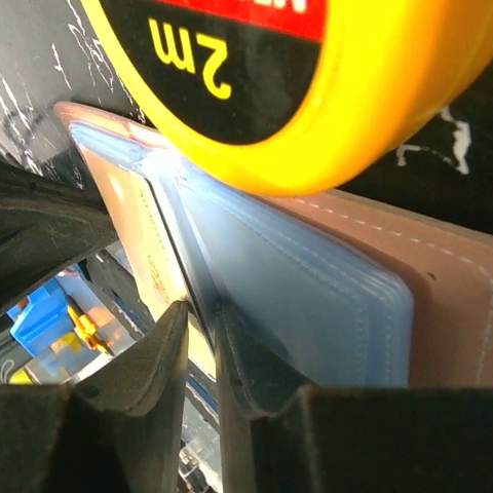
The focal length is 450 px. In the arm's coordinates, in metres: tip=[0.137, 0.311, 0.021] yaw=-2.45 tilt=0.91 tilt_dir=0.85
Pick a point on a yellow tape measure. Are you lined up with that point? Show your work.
Yellow tape measure: pixel (285, 86)
Where the gripper would land if it went straight down: (220, 292)
Gap right in the image ≈ 0.029 m
Gap up in the image ≈ 0.109 m
Image right, in the arm's axes = (cos(yaw), sin(yaw)) = (cos(-2.45), sin(-2.45)) = (-0.770, -0.638)
Image up, in the arm's axes = (-sin(yaw), cos(yaw)) = (0.638, -0.770)
Move = gap right · image right + gap up · image up = 0.029 · (-0.770, -0.638) + 0.109 · (0.638, -0.770) = (0.047, -0.102) m
Goal = tip + move = (0.137, 0.311) + (0.047, -0.102) = (0.184, 0.209) m
Distance to move = √(0.047² + (-0.102)²) = 0.112 m
Lined up (within 0.02 m)? 0.112 ≥ 0.02, so no
